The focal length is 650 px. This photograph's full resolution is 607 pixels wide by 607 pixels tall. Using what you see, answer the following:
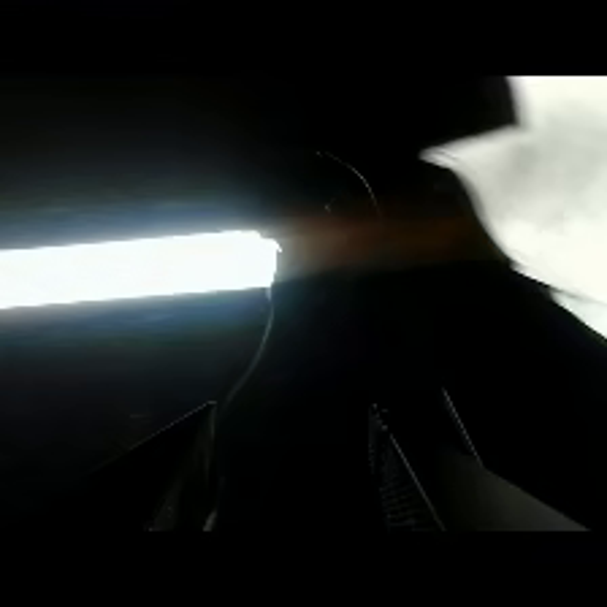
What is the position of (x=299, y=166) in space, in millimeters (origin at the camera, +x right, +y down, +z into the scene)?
(9, -85, 373)

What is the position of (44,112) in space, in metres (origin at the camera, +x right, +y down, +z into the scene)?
(-0.136, -0.115, 0.370)

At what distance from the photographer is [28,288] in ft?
1.311

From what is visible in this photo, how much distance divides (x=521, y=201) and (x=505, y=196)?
0.033 feet

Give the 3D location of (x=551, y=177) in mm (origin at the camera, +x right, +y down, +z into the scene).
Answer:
(153, -79, 372)

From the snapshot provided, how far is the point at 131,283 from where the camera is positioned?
1.298 feet

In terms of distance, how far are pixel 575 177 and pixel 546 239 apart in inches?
1.51

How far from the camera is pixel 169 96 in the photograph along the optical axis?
0.366 m

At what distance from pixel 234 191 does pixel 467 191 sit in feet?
0.441

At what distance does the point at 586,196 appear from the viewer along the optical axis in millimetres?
375

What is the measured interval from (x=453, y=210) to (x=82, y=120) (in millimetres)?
219

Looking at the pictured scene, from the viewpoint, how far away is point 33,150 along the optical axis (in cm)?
37.6

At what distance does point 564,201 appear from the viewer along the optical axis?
376 mm

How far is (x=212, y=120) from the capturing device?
36.8cm

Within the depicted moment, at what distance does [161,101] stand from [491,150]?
0.189 metres

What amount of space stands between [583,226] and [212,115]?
0.224 m

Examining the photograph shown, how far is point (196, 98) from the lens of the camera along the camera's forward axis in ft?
1.199

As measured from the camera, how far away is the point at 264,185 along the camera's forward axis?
377 mm
